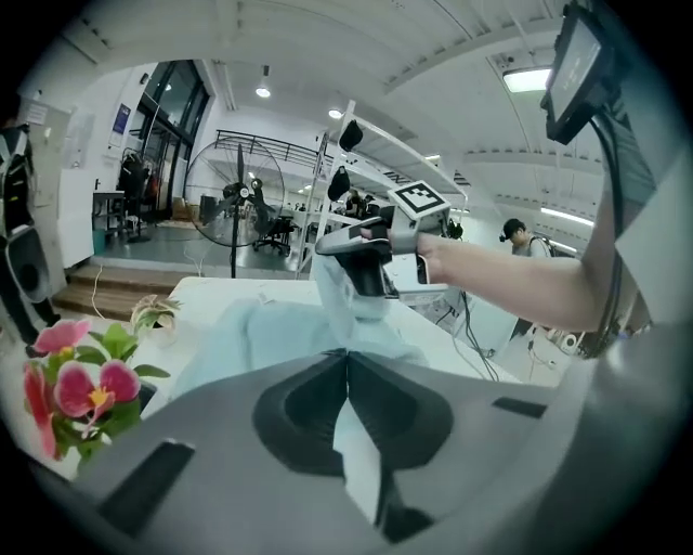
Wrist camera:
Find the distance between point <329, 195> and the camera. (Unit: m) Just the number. 1.17
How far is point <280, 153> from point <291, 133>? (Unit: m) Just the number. 0.84
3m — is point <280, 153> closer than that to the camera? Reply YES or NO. NO
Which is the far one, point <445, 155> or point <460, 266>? point <445, 155>
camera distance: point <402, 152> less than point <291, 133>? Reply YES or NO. YES
